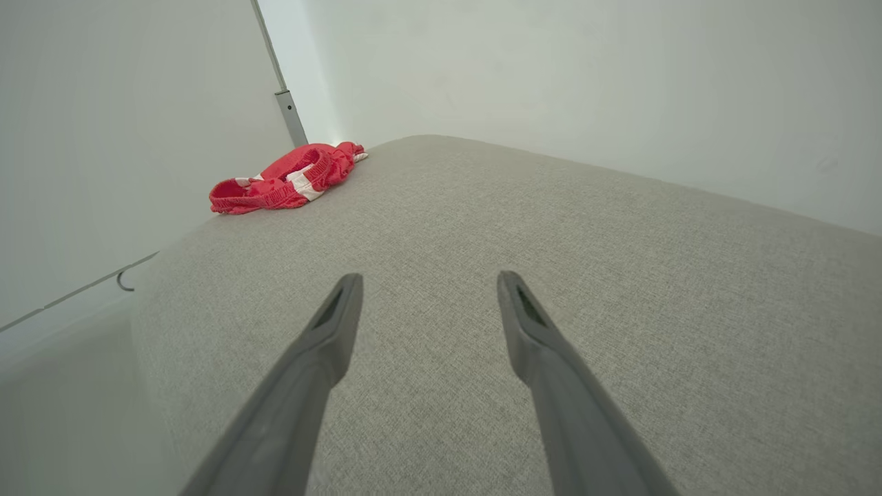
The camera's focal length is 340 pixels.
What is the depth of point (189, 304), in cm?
31.0
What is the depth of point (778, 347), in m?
0.171
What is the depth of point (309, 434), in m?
0.069
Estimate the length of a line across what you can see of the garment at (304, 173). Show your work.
Physical size: about 21.4 cm
Edge pixels: (219, 212), (363, 148)
Apparent size = sqrt((363 - 219)^2 + (212 - 148)^2) = 158 px
